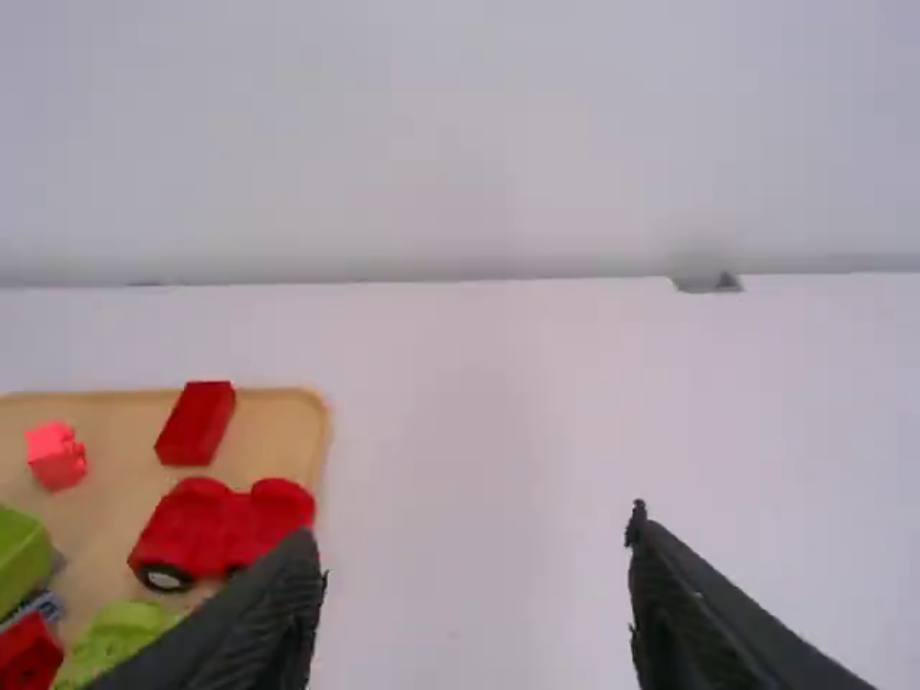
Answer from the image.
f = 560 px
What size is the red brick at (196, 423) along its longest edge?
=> 7 cm
